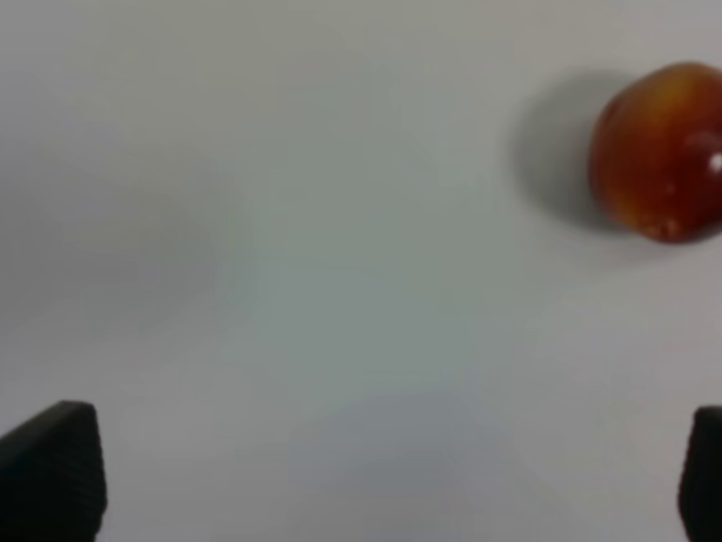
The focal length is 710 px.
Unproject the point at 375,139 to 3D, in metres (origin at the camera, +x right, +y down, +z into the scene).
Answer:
(0.008, -0.069, 0.374)

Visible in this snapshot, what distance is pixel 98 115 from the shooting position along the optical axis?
1.316 feet

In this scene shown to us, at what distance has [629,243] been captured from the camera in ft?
1.158

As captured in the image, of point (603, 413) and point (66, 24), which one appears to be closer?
point (603, 413)

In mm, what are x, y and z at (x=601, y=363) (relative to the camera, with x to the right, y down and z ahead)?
(121, 47, 358)

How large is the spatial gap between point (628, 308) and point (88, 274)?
0.954 ft

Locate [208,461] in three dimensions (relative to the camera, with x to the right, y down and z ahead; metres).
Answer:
(-0.084, 0.106, 0.398)

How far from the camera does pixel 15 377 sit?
1.367 feet

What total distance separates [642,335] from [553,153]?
0.101m

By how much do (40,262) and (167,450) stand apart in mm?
129

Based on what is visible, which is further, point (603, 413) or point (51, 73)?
point (51, 73)

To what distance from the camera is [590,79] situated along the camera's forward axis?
35.3cm

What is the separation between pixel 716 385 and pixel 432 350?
139 millimetres

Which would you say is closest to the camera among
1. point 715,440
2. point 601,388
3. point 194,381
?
point 715,440

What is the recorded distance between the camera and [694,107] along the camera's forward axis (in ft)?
0.923

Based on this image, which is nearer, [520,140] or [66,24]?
[520,140]

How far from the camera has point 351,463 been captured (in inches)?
15.08

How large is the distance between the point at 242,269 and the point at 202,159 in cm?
6.4

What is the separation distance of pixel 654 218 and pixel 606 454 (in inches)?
5.16

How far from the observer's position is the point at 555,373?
36.2cm

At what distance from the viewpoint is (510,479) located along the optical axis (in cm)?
36.8

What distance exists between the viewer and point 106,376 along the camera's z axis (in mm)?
406

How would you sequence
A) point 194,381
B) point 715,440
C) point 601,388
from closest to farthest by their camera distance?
point 715,440 → point 601,388 → point 194,381
